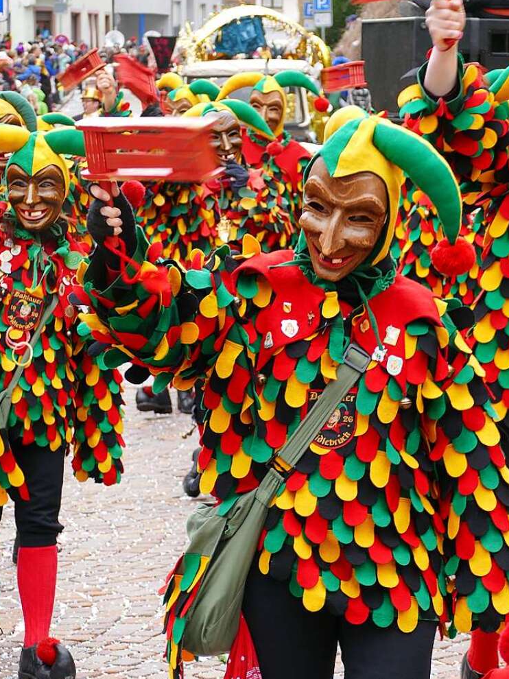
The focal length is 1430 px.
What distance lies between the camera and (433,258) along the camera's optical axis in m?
3.59

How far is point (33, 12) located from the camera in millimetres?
55273

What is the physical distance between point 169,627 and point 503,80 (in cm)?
208

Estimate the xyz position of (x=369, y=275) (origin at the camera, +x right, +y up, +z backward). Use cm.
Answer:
(28, 16, -347)

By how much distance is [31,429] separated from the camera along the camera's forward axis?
525 centimetres

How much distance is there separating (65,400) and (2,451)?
0.36 m

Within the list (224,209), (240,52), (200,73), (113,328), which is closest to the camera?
(113,328)

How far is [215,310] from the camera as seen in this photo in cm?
342

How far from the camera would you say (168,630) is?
3525mm

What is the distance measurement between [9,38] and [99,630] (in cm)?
2825

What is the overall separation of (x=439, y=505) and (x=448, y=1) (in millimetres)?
1276

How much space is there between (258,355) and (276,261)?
0.24 meters

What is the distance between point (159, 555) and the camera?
23.1ft

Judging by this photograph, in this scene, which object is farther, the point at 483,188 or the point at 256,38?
the point at 256,38

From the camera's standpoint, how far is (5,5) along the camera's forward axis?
9293mm

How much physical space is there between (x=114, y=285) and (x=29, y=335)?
216 cm

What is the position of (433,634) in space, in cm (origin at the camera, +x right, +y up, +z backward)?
(43, -71, -343)

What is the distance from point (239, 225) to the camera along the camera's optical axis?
8541 mm

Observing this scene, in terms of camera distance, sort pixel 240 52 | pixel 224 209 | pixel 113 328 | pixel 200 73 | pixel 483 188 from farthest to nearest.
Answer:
pixel 240 52, pixel 200 73, pixel 224 209, pixel 483 188, pixel 113 328

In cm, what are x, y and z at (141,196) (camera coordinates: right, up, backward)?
(-26, 33, -334)

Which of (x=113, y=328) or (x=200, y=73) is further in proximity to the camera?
(x=200, y=73)

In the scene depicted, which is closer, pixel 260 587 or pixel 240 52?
pixel 260 587

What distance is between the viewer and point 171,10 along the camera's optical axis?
196ft
